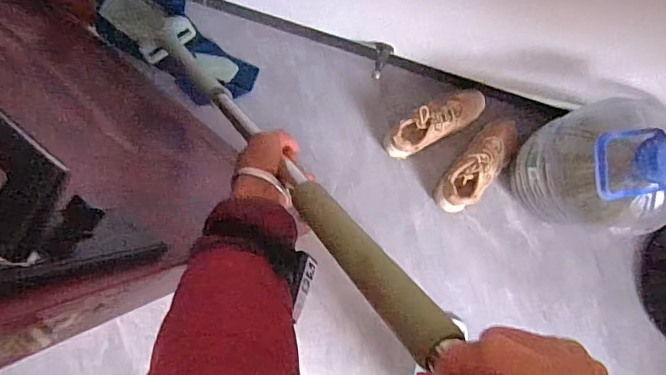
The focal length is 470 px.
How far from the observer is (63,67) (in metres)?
1.151

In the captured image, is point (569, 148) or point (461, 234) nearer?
point (569, 148)

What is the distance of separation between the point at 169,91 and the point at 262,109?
248 millimetres

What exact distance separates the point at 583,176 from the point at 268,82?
74.2cm

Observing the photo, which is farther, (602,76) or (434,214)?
(434,214)

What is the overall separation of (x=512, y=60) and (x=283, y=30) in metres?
0.545

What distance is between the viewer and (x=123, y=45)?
126.6 centimetres

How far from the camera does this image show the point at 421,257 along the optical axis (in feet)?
3.816

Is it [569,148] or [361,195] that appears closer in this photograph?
[569,148]

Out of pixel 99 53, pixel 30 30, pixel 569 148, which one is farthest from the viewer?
pixel 99 53

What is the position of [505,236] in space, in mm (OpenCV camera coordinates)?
(410, 116, 1142)

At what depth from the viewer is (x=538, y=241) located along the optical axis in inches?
44.44

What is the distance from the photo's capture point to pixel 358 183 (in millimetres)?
1197

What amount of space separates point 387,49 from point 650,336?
0.863 m

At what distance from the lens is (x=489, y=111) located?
1087 millimetres

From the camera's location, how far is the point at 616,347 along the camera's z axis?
1.090m

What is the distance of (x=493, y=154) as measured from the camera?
1.063m

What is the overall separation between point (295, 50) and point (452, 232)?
593mm

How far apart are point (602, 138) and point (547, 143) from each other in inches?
7.58

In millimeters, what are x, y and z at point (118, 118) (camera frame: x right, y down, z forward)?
(-602, -193, 1313)

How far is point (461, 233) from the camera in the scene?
1.156 m

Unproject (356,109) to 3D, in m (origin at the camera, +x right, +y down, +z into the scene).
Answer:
(0.057, -0.192, 1.167)

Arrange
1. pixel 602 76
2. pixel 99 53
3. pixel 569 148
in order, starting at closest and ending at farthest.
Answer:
1. pixel 569 148
2. pixel 602 76
3. pixel 99 53
